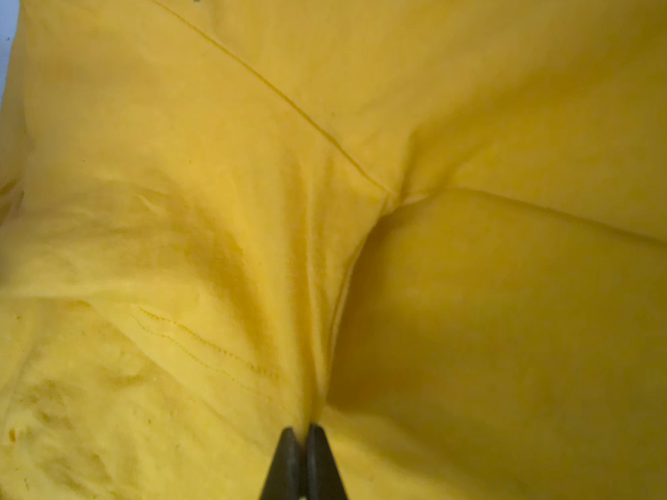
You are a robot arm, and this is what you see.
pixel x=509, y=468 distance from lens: 0.104 m
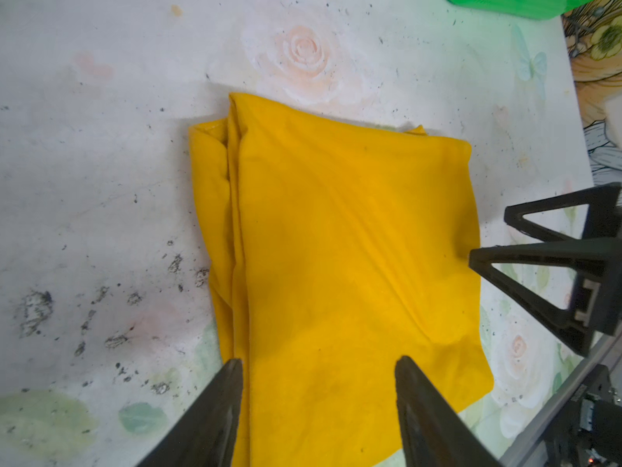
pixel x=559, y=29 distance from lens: 0.445 m
